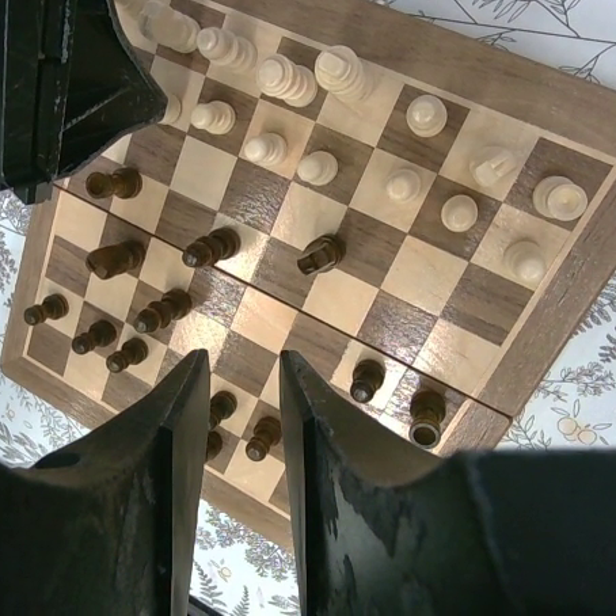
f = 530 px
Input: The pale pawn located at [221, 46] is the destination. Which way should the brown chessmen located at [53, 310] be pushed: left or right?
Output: right
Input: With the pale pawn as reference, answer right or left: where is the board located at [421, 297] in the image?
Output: right
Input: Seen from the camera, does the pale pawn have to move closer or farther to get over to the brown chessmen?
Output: farther
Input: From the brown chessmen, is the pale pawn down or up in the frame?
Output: up
